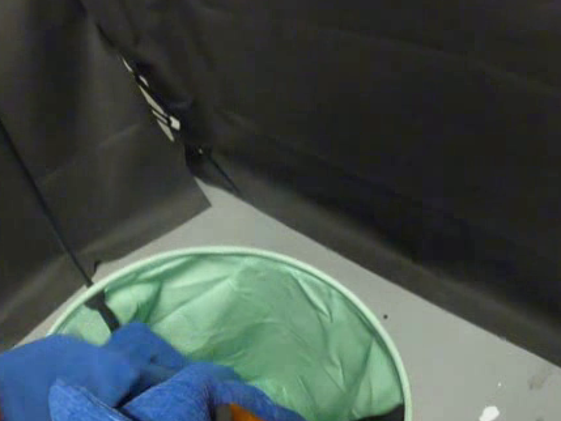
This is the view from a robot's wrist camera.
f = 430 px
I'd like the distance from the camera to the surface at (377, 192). 90.8 centimetres from the camera.
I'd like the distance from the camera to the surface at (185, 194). 125.3 centimetres from the camera.
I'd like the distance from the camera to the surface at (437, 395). 82.8 centimetres from the camera.
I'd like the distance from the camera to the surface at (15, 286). 98.8 centimetres from the camera.
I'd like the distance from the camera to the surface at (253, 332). 56.4 centimetres from the camera.
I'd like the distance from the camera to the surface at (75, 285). 108.7 centimetres from the camera.
